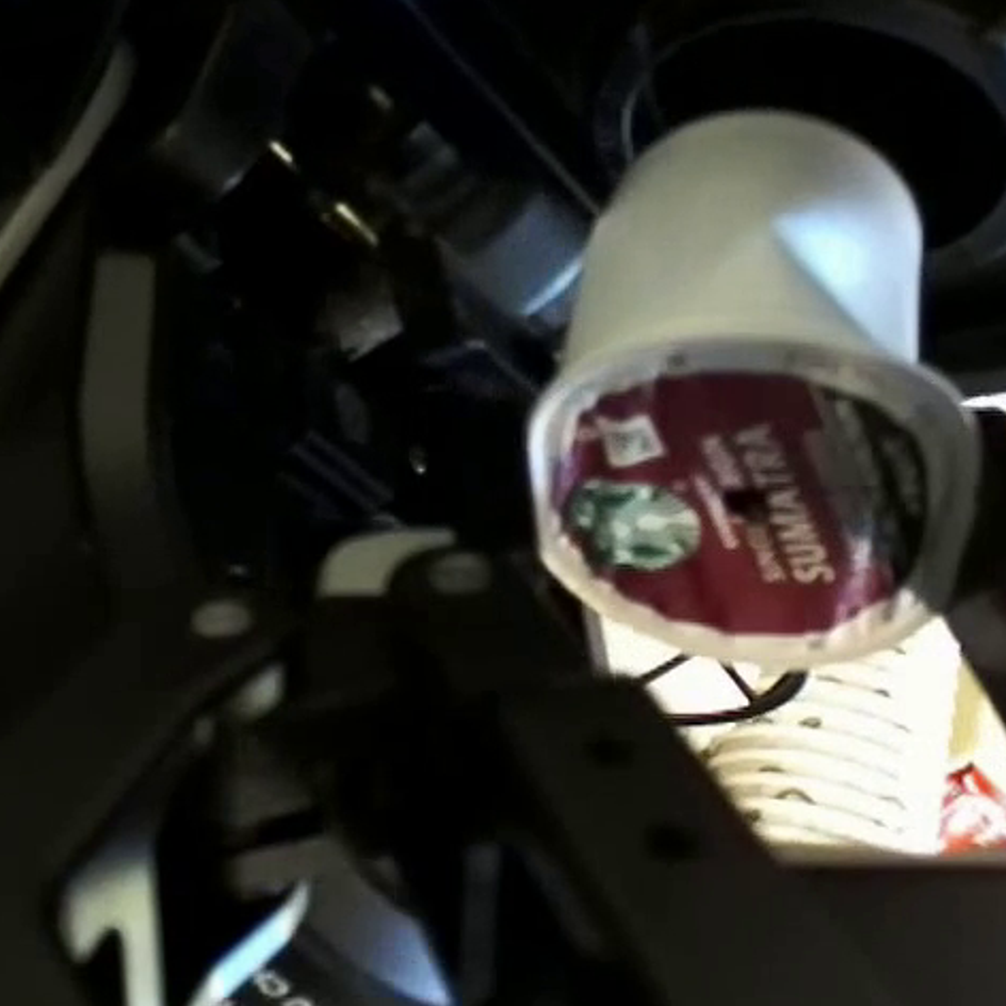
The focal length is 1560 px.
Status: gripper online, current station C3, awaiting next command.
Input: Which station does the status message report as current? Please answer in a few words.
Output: Station C3
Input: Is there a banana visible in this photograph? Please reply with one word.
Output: No
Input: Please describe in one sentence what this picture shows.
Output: The picture shows a white single-serve coffee pod with a dark red Starbucks Sumatra lid, seen among dark mechanical parts with a brightly lit area behind it.
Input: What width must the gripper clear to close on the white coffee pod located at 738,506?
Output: Roughly 4.3 centimeters
